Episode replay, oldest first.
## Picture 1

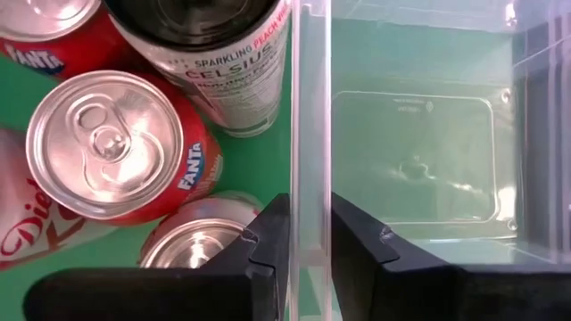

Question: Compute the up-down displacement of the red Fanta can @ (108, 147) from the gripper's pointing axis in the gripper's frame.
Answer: 2.6 cm up

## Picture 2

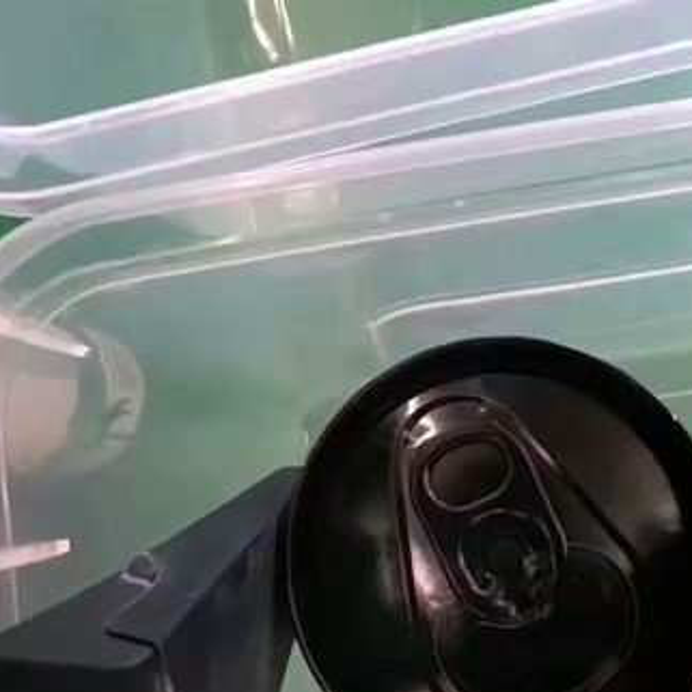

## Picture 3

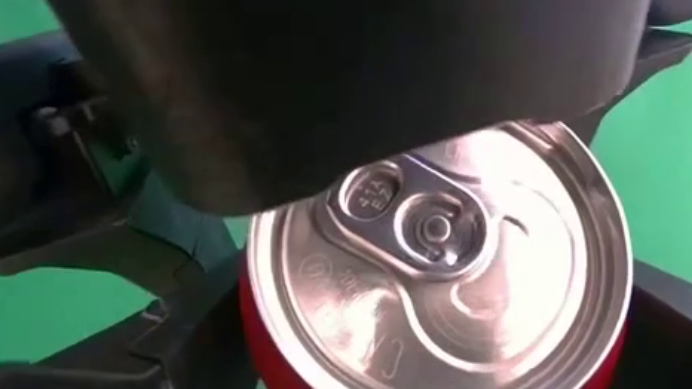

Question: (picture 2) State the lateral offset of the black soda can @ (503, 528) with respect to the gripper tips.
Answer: 0.3 cm left

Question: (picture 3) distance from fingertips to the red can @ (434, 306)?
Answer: 3.1 cm

